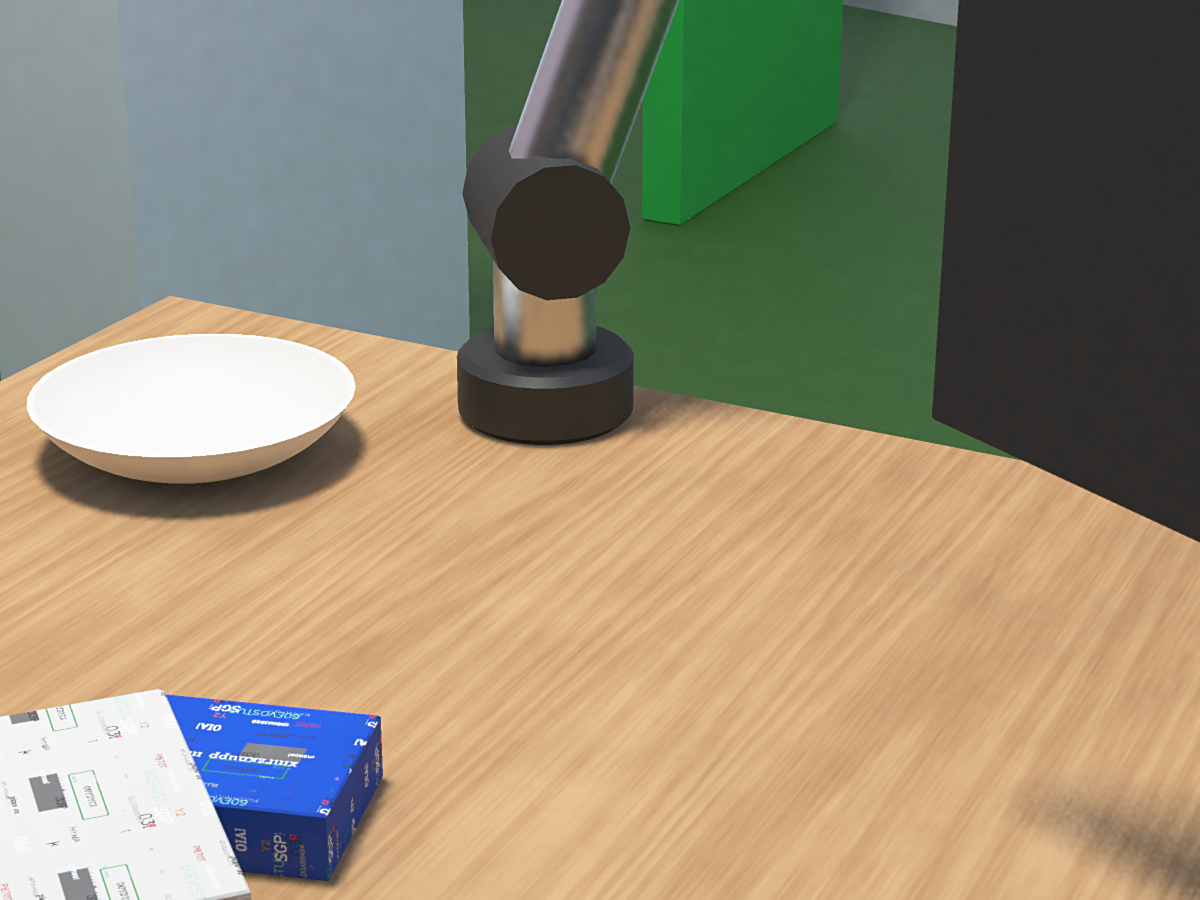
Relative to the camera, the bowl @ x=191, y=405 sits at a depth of 117.5 centimetres.
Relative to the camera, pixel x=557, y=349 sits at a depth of 114.2 centimetres.
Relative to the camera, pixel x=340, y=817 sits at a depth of 81.3 centimetres.
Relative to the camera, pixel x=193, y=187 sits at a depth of 213.4 centimetres.
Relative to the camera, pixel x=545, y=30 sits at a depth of 469.5 centimetres.
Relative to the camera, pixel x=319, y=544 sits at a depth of 104.5 centimetres.
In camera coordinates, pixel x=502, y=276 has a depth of 113.6 centimetres.
